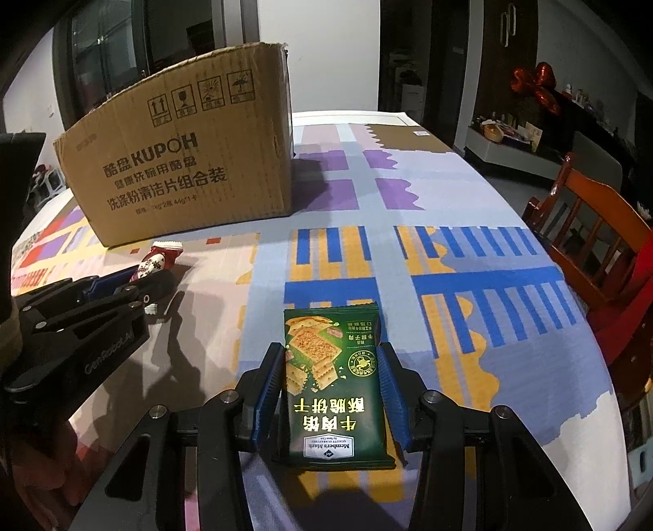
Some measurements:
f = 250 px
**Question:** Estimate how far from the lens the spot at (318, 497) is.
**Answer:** 87mm

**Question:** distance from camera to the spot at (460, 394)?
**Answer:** 117mm

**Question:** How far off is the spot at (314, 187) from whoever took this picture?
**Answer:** 254mm

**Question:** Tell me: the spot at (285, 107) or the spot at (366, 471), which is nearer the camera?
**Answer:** The spot at (366, 471)

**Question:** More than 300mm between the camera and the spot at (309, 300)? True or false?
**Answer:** False

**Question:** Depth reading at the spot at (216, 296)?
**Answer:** 166mm

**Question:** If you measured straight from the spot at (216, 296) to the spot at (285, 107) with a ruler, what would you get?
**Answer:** 155mm

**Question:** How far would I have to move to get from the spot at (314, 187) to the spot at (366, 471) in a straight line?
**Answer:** 250mm

